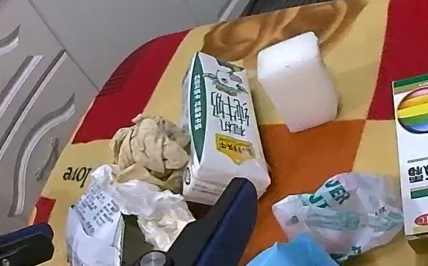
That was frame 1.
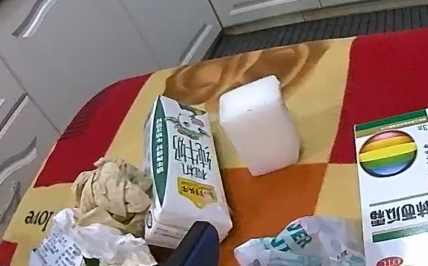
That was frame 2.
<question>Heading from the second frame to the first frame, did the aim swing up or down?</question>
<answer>down</answer>
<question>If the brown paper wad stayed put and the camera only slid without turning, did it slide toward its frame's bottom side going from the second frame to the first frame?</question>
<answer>yes</answer>
